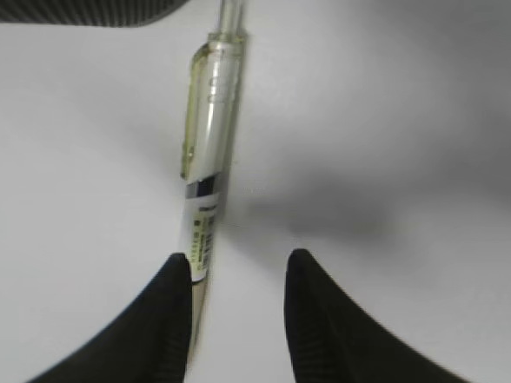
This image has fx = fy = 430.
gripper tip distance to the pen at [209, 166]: 0.036m
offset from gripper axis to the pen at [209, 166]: 0.009m to the left; 0.026m up
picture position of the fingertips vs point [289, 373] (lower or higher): higher
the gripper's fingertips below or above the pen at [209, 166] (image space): below
